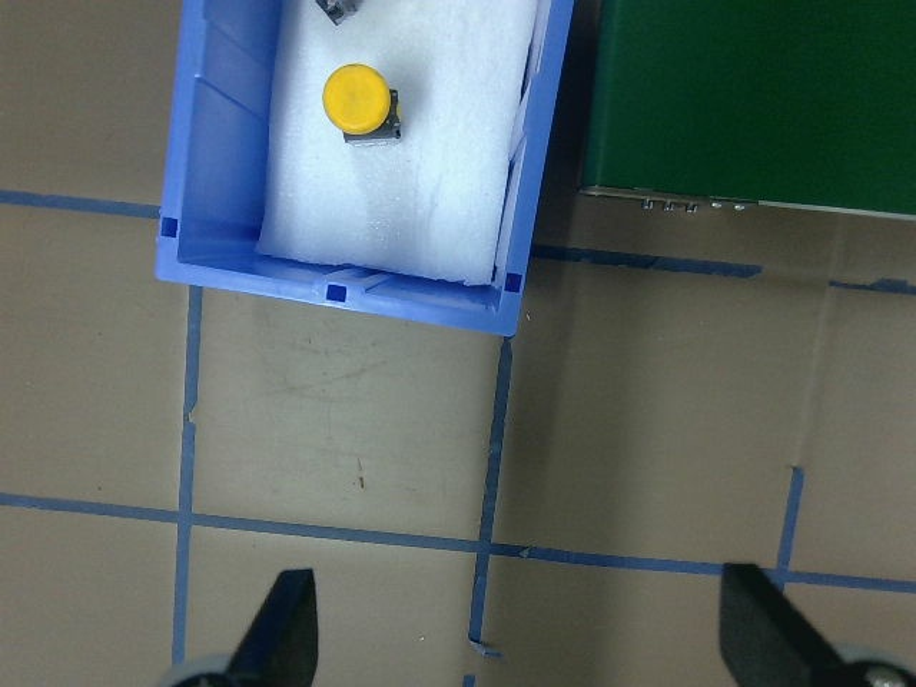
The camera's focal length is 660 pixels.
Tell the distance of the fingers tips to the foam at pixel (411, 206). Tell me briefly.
34.1cm away.
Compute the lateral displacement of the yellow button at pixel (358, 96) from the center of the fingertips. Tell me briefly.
From here, 7.3cm left.
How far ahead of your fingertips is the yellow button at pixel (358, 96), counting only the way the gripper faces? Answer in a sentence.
The yellow button at pixel (358, 96) is 23.6cm ahead.
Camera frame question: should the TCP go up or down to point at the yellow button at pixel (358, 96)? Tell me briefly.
Up from the camera's view.
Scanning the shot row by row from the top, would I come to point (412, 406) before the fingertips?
Yes.
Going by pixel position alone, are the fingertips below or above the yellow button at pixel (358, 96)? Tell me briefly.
In the photo, the fingertips are below the yellow button at pixel (358, 96).
